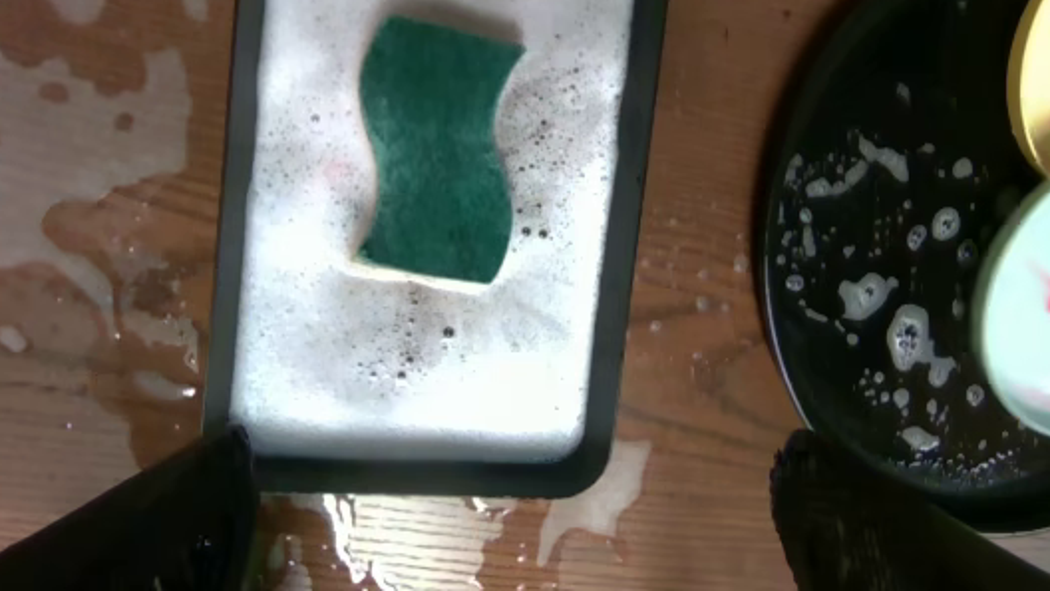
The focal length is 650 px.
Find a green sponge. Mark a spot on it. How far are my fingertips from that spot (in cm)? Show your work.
Where the fingertips would meet: pixel (509, 462), depth ≈ 9.5 cm
Green sponge: pixel (442, 144), depth ≈ 29.2 cm
Forward = object depth - fingertip depth = 29.2 - 9.5 = 19.7 cm
Right of the fingertips ≈ -3.2 cm
Down from the fingertips ≈ -7.4 cm
Straight-line distance = sqrt(forward^2 + right^2 + down^2) = sqrt(19.7^2 + (-3.2)^2 + (-7.4)^2) = 21.3 cm
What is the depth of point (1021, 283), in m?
0.38
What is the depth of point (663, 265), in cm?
35.2
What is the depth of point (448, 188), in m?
0.29
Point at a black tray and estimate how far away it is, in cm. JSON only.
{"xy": [870, 215], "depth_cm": 36.6}
